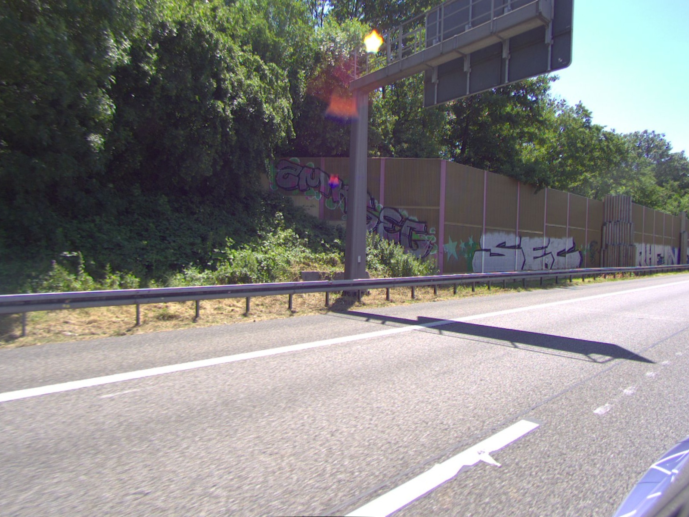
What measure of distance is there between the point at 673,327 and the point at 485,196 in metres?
15.6

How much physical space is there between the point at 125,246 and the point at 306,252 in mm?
6359

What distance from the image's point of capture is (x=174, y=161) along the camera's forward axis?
15.4 metres

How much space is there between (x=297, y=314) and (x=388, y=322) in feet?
7.89

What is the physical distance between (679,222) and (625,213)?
57.5 feet

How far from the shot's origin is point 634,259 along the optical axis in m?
37.4

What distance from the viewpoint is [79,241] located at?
11.3m

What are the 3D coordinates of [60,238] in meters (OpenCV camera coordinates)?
(-7.08, -0.48, 10.31)

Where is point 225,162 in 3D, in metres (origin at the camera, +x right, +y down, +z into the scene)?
(-4.95, -3.82, 17.43)

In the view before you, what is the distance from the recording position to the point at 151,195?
14.2m

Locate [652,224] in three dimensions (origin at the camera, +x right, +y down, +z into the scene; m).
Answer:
(28.89, -3.09, 41.76)

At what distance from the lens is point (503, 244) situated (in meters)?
25.5

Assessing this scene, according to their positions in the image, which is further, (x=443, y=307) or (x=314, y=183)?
(x=314, y=183)

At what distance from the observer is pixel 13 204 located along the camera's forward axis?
10.7 m

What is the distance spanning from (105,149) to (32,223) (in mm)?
3529

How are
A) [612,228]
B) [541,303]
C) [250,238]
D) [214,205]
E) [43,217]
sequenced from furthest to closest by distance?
[612,228]
[214,205]
[250,238]
[541,303]
[43,217]

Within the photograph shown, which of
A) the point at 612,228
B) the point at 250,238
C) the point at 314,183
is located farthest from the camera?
the point at 612,228

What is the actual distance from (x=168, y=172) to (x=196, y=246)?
4.04m

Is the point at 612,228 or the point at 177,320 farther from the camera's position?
the point at 612,228

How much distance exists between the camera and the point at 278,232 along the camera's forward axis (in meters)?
16.5

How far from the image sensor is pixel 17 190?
11.8m

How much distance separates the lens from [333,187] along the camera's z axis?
69.7ft

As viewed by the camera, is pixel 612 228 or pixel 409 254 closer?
pixel 409 254
